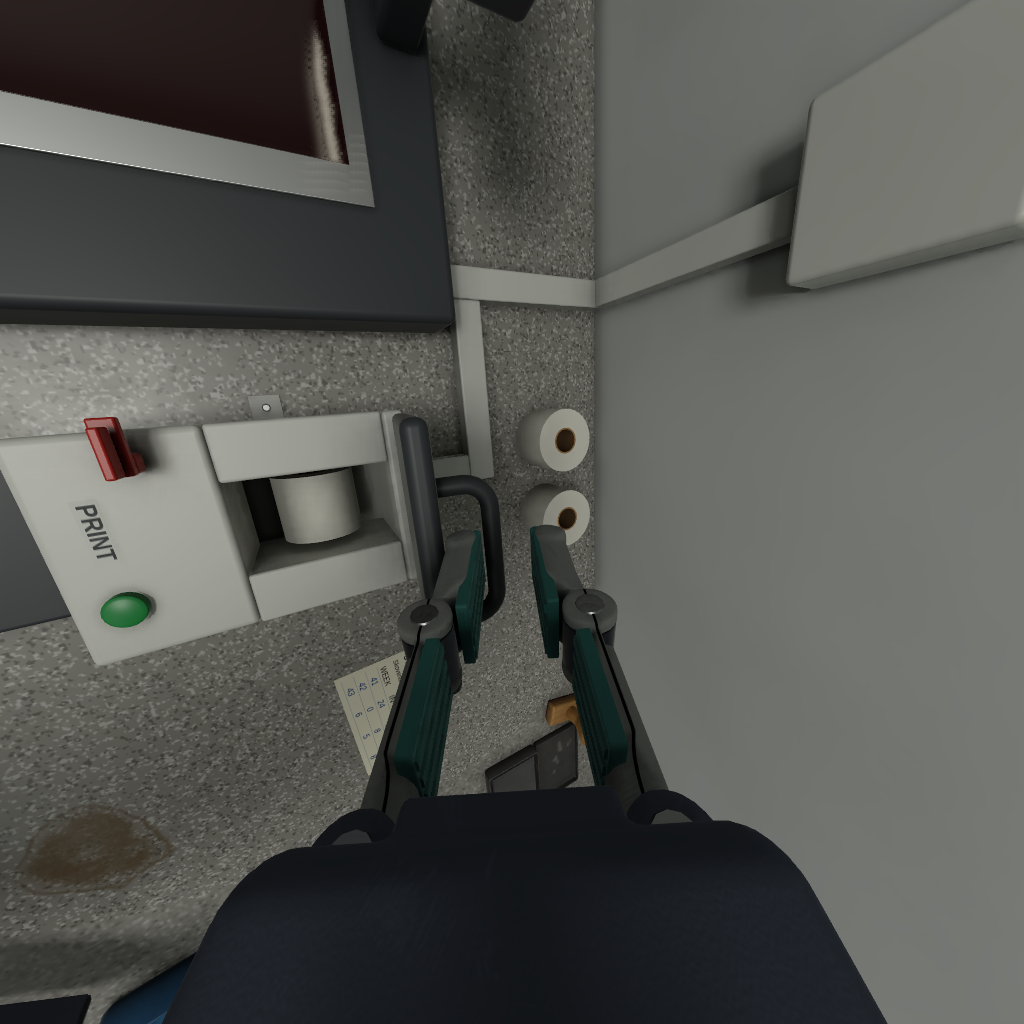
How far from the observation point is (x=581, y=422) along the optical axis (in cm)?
35.7

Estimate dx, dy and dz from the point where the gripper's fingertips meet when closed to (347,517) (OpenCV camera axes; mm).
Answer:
(-115, -20, 123)

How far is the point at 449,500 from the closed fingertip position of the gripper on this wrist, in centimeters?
23.3

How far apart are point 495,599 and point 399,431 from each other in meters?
0.082

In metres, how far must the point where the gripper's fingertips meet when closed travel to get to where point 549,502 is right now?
0.233

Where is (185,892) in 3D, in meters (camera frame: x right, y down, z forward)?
(-0.288, 0.336, 0.320)

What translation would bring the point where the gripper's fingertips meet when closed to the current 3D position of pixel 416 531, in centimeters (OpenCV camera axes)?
(-3.3, -1.7, -0.3)

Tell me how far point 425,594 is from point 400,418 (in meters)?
0.068

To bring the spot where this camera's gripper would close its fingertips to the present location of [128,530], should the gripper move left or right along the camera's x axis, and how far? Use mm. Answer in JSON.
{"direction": "left", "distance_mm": 194}

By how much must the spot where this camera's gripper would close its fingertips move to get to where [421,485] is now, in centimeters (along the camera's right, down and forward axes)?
(-3.0, -3.3, -0.8)

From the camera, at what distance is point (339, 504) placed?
25.1cm

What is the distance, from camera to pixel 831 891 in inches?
11.60

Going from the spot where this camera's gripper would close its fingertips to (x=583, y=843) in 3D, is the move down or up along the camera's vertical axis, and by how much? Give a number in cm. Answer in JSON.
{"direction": "down", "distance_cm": 1.7}

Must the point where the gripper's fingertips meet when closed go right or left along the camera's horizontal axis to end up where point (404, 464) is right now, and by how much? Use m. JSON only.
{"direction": "left", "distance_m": 0.036}

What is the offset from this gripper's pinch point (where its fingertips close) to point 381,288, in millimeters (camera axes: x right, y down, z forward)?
(-87, -176, 112)

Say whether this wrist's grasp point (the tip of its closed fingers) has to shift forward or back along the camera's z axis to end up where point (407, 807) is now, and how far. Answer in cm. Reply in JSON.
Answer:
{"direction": "back", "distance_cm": 8.2}

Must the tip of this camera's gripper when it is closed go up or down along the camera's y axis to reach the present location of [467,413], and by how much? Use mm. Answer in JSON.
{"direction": "up", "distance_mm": 113}

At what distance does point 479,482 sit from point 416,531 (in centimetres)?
3.2

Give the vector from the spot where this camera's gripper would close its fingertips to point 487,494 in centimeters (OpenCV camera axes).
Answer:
(-0.8, -3.1, 1.2)

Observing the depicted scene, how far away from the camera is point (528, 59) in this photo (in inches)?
11.88
